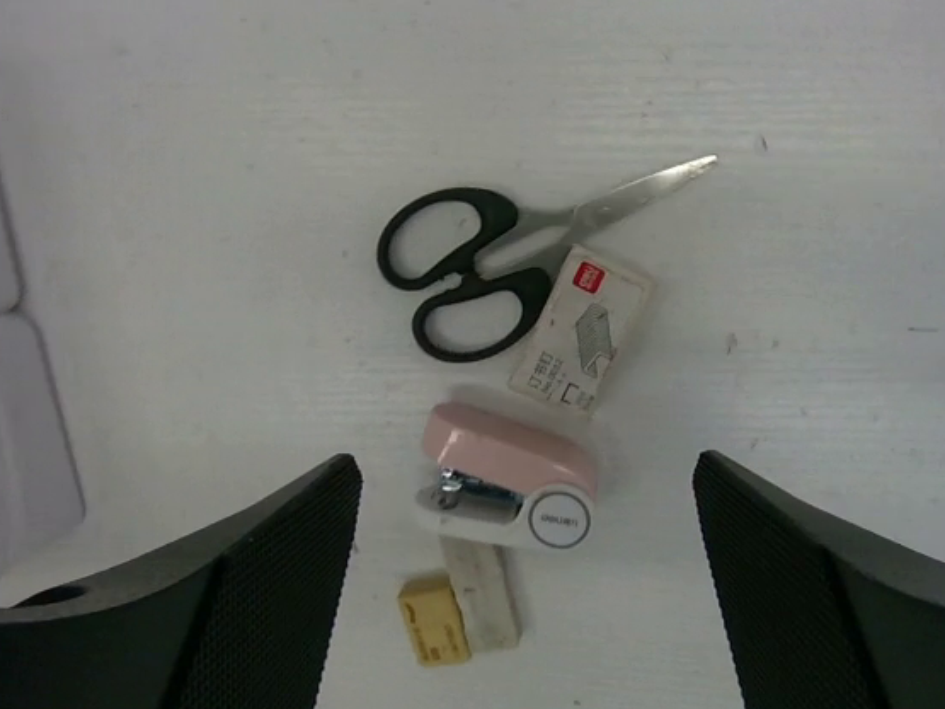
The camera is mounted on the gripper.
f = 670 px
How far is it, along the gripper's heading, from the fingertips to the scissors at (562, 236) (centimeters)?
9.9 centimeters more.
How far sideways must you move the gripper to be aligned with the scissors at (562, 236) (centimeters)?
It's 1.1 centimeters to the right.
